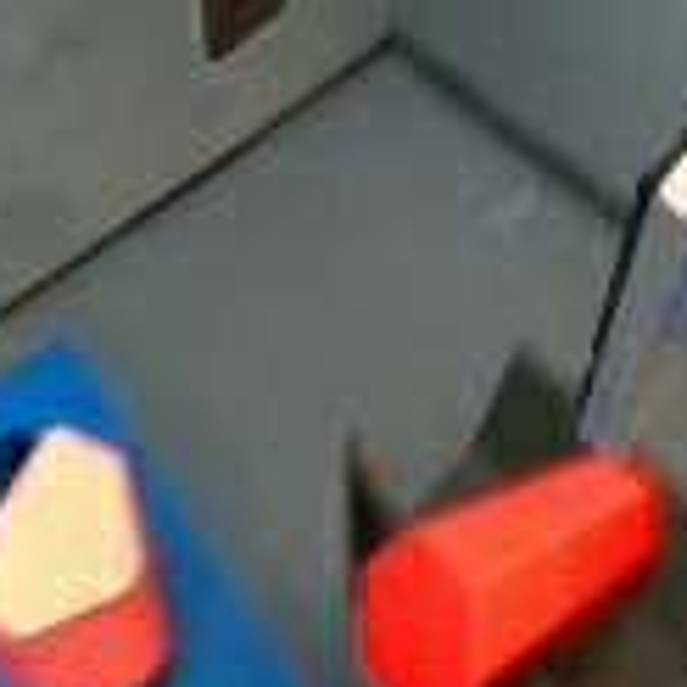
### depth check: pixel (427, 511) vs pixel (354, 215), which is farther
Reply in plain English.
That would be pixel (354, 215).

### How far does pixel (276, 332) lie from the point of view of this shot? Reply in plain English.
44.1cm or so.

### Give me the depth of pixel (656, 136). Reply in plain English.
The depth is 46.2cm.

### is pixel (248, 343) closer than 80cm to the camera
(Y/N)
Y

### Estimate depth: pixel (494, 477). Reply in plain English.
Roughly 38.4cm.

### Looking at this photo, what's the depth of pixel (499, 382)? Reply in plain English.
38.6cm.

